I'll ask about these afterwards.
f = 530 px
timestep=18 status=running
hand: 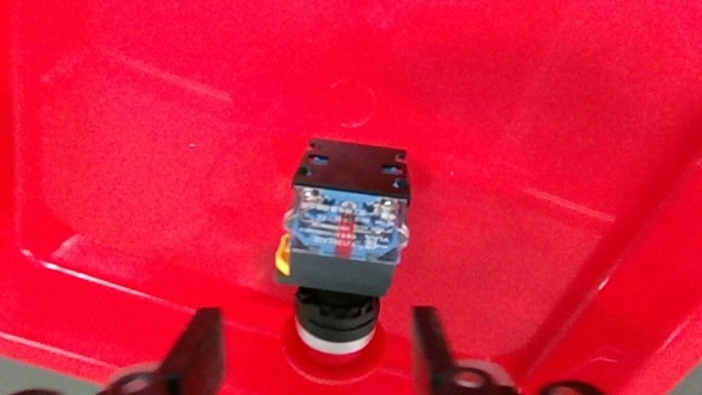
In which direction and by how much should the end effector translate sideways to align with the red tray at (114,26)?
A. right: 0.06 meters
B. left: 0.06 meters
B
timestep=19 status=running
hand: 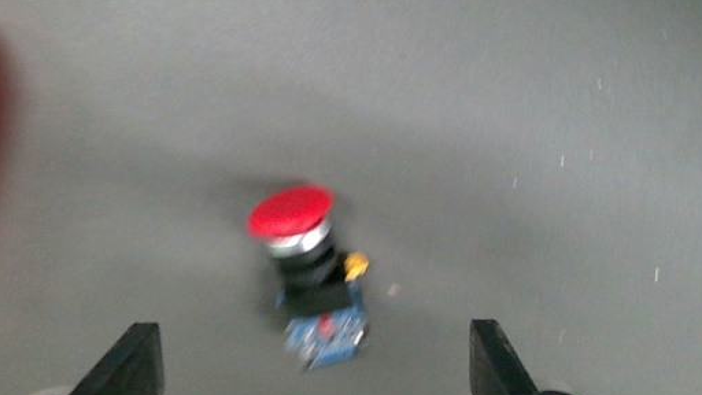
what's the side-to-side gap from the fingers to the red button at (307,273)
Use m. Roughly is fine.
Left: 0.01 meters
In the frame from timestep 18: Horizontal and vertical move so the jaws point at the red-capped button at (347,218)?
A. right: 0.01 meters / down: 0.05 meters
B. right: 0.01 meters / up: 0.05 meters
B
